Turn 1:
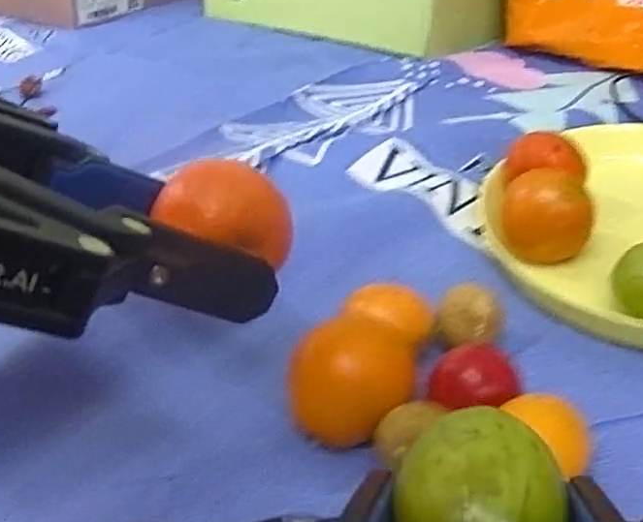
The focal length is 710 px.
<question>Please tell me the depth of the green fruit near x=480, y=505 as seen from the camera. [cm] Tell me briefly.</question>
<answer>Maybe 11.3 centimeters.</answer>
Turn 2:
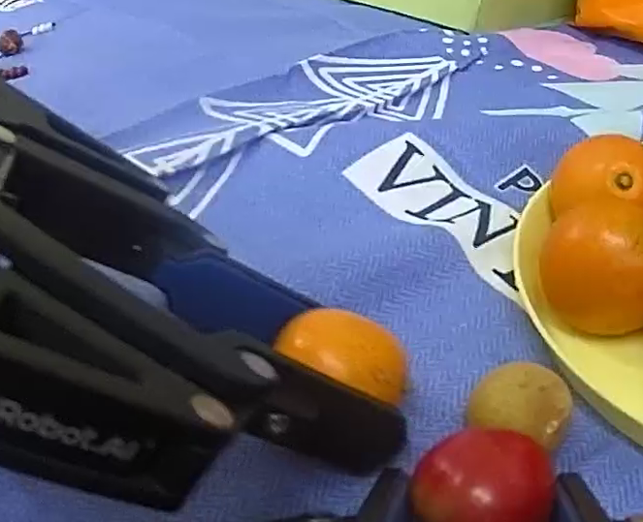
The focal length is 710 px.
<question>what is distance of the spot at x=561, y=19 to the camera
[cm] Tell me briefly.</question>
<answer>The spot at x=561, y=19 sits about 45.0 centimeters away.</answer>
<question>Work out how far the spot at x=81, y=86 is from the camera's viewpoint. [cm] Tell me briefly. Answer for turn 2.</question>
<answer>I'd estimate 38.7 centimeters.</answer>
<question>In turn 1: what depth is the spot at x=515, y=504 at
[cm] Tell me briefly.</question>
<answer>11.3 centimeters from the camera.</answer>
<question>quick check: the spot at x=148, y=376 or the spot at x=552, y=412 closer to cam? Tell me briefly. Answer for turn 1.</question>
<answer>The spot at x=552, y=412 is closest.</answer>
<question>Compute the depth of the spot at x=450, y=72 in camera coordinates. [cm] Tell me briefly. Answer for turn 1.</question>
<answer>Maybe 50.7 centimeters.</answer>
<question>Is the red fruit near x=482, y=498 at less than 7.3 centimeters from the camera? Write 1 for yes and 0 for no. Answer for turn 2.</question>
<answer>0</answer>
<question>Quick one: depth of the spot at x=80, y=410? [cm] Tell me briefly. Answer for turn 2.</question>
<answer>It's 9.8 centimeters away.</answer>
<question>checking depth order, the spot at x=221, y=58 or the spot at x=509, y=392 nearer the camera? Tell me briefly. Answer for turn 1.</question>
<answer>The closer one is the spot at x=509, y=392.</answer>
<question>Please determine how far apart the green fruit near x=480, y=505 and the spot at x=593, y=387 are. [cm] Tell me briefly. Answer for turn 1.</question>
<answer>Close to 14.9 centimeters.</answer>
